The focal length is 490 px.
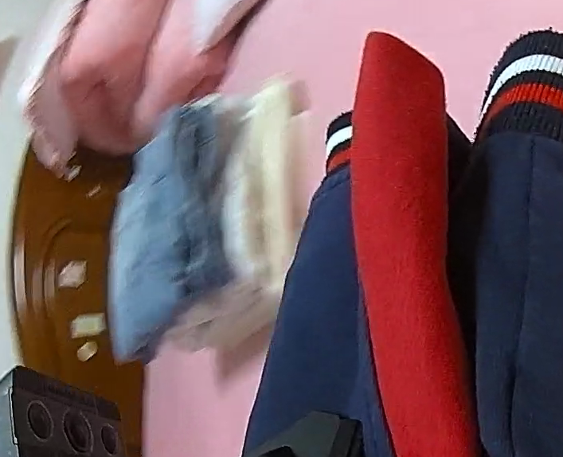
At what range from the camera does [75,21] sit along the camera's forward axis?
1.309 meters

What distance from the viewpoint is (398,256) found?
89 millimetres

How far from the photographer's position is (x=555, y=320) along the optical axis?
0.076 meters

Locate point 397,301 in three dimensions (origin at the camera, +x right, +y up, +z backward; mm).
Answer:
(21, -13, -86)

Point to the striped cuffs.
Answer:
(541, 87)

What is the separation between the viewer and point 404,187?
0.313 feet

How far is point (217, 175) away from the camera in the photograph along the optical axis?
621 mm

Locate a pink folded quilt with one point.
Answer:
[122,35]

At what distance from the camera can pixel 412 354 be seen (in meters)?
0.081

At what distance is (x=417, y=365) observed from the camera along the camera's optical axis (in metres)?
0.080

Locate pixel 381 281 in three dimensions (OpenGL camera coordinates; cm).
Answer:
(1.8, -1.0, -8.9)

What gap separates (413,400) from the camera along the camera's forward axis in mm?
78
